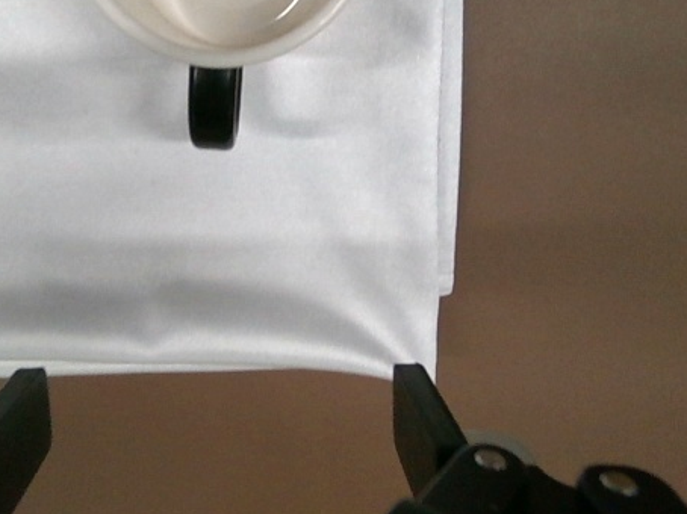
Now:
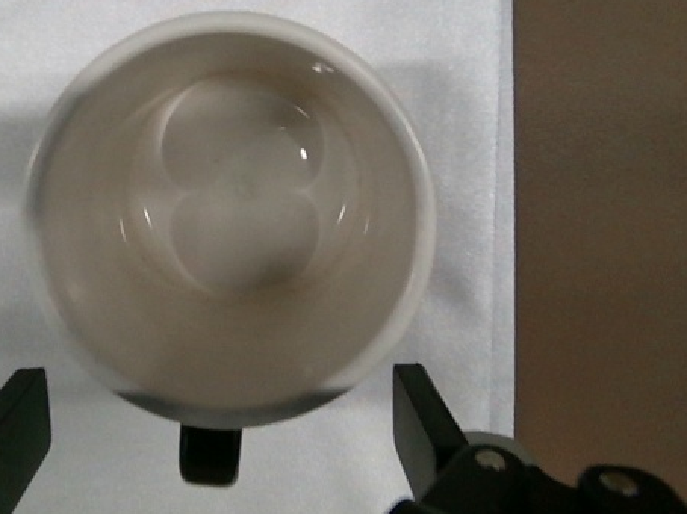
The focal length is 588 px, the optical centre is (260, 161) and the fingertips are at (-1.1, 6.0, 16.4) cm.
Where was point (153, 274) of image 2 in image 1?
[161, 18]
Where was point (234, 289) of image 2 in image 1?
[227, 34]
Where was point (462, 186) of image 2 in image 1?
out of view
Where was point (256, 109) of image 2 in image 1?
out of view
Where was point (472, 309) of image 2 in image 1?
[424, 41]
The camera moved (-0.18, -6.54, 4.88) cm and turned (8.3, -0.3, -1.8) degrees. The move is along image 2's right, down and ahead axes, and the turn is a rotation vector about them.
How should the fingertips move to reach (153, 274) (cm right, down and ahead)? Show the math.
In image 1: (161, 18)
Lens distortion: small
Corrected for the turn = (161, 18) rotated by (-8.3, 0.3, 1.8) degrees = (170, 103)
Shift in y = 103 - 274 = -171 px
Pixels from centre = 103 - 161 = -58 px
Depth = (focal length * move down - pixels from centre * move ahead) / shift = (588 * (-6.54) - (-58) * 4.88) / (-171) = (-3845.52 - (-283.04)) / (-171) = -3562.48 / (-171) = 20.8 cm
Right of the camera = (x - centre x) * depth / focal length = (153 - 260) * 20.8 / 588 = -3.8 cm
Down from the camera = (y - centre y) * depth / focal length = (274 - 161) * 20.8 / 588 = 4.0 cm
Offset = (right, down, depth) - fingertips = (-3.8, 4.0, 20.8) - (-1.1, 6.0, 16.4) = (-2.7, -2.0, 4.4) cm
Between the fingers? no
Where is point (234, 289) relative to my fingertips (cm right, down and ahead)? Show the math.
In image 1: (227, 34)
Lens distortion: small
Corrected for the turn = (227, 34) rotated by (-8.3, 0.3, 1.8) degrees = (233, 120)
Shift in y = 120 - 289 = -169 px
Pixels from centre = 120 - 161 = -41 px
Depth = (focal length * move down - pixels from centre * move ahead) / shift = (588 * (-6.54) - (-41) * 4.88) / (-169) = (-3845.52 - (-200.08)) / (-169) = -3645.44 / (-169) = 21.6 cm
Right of the camera = (x - centre x) * depth / focal length = (234 - 260) * 21.6 / 588 = -1.0 cm
Down from the camera = (y - centre y) * depth / focal length = (289 - 161) * 21.6 / 588 = 4.7 cm
Offset = (right, down, depth) - fingertips = (-1.0, 4.7, 21.6) - (-1.1, 6.0, 16.4) = (0.1, -1.3, 5.2) cm
Between the fingers? no
